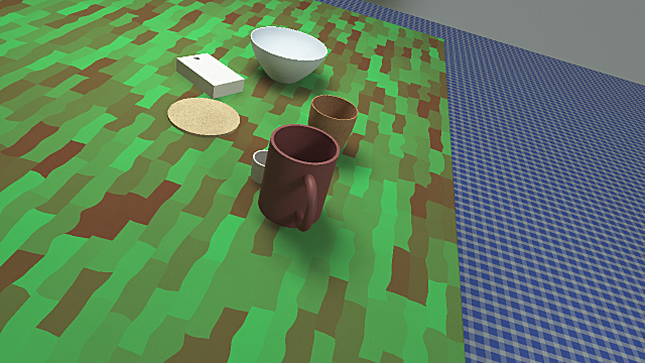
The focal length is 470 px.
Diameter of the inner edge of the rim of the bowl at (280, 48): 116 millimeters
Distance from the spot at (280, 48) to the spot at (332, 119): 271 millimeters
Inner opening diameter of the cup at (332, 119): 57 millimeters
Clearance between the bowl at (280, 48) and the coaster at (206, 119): 102 millimeters
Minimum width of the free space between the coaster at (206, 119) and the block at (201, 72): 9 millimeters
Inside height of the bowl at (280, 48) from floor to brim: 54 millimeters
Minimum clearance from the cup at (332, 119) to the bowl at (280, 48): 108 millimeters
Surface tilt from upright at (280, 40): 27°
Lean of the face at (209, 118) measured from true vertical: 90°
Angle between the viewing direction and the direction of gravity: 54°
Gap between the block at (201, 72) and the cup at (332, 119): 133 millimeters
